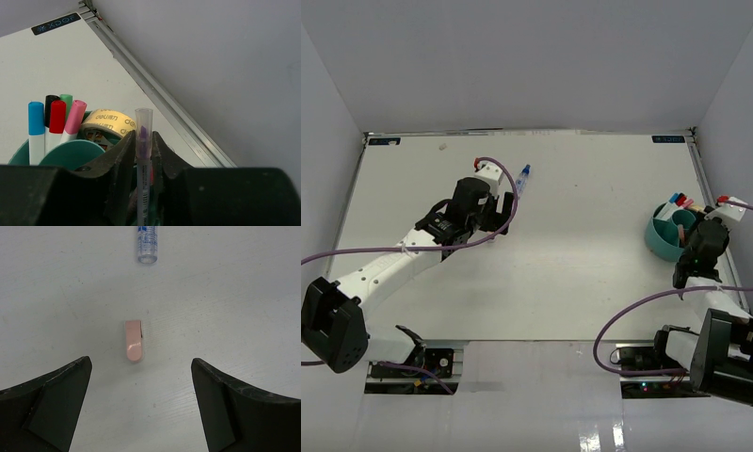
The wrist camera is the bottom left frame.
[INFO] the pink eraser at (133, 346) - width: 0.9 inches
[INFO] approx. length of the pink eraser at (133, 346): 2.4 inches
[INFO] the pink eraser at (133, 346) camera distance: 10.3 inches
